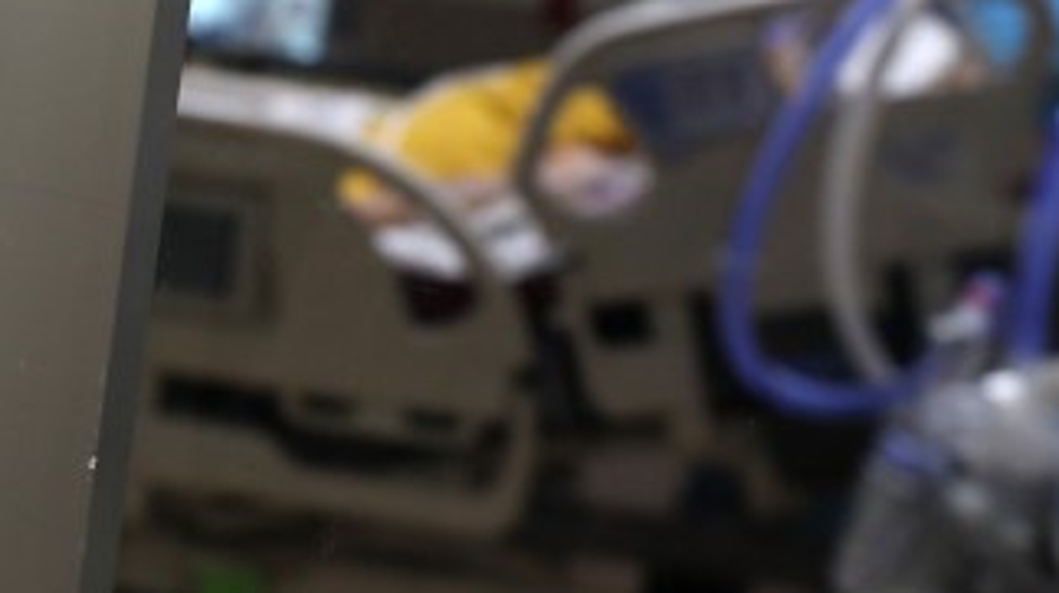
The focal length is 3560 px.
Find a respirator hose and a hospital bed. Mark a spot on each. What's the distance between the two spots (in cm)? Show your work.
Respirator hose: at (765, 191), depth ~ 358.6 cm
Hospital bed: at (545, 260), depth ~ 363.1 cm
Offset across the image ~ 22.7 cm
Depth offset = 363.1 - 358.6 = 4.5 cm
Total distance = sqrt(offset across the image**2 + depth offset**2) = sqrt(22.7**2 + 4.5**2) = 23.1 cm
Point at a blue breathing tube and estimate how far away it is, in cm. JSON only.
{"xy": [1034, 247], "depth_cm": 352.9}
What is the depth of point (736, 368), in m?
3.637
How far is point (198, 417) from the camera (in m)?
3.537
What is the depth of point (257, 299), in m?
3.514
